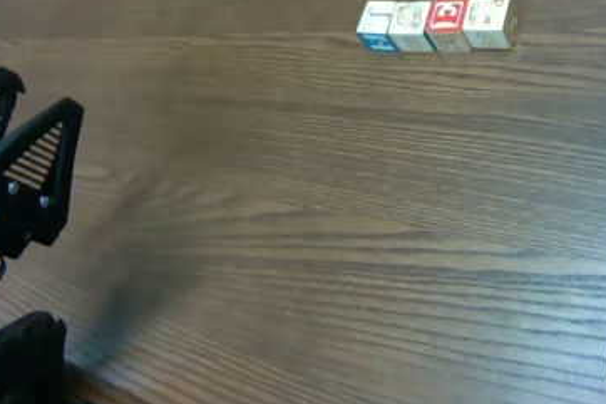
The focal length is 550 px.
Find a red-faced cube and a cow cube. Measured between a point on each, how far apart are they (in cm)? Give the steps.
Red-faced cube: pixel (447, 5), depth: about 41.2 cm
Cow cube: pixel (493, 12), depth: about 39.1 cm
Difference across the image: about 3.1 cm
Depth difference = 41.2 - 39.1 = 2.1 cm
Total distance = sqrt(difference across the image^2 + depth difference^2) = sqrt(3.1^2 + 2.1^2) = 3.7 cm
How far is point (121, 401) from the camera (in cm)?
45.7
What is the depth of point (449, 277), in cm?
36.5
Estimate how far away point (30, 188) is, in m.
0.327
